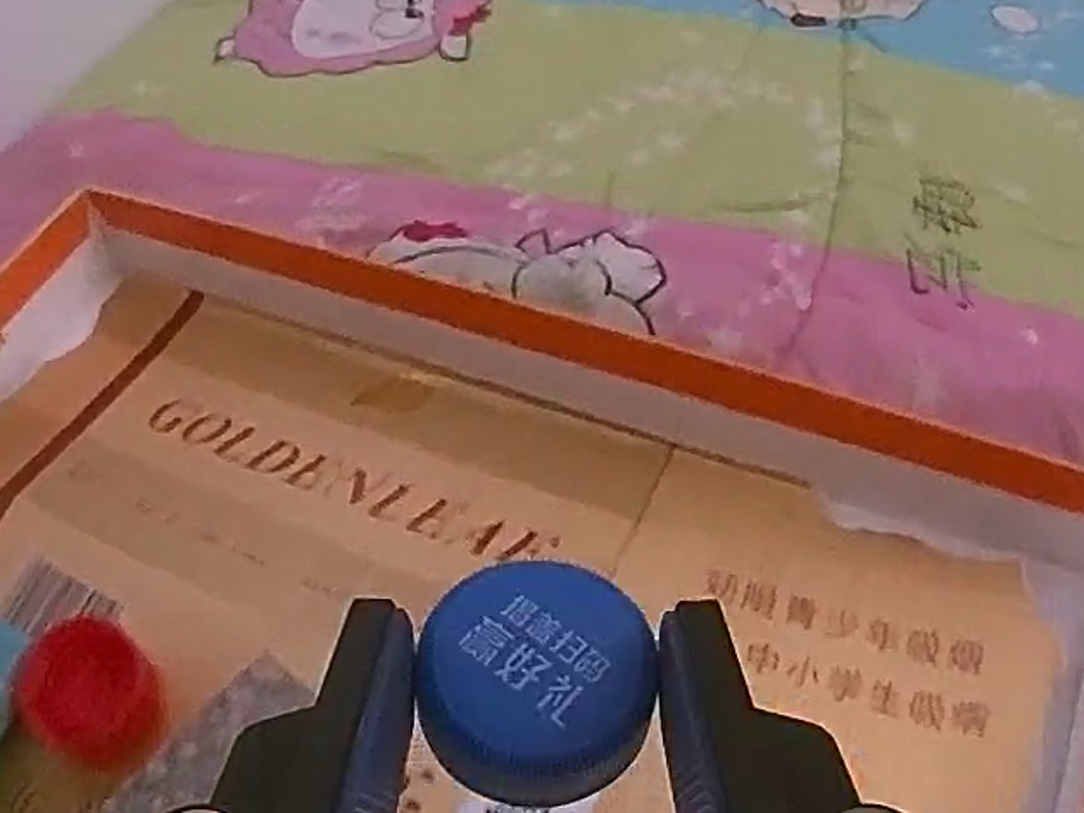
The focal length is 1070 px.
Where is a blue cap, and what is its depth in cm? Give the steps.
Pixel: (539, 665)
Opposite edges: (536, 561), (536, 805)
Size in pixels = 805 - 561 = 244 px
Physical size ~ 3.0 cm
Depth = focal length * physical size / size in pixels = 1070 * 3.0 / 244 = 13.2 cm
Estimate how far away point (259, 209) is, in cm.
33.7
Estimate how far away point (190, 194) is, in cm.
34.5
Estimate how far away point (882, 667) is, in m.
0.213
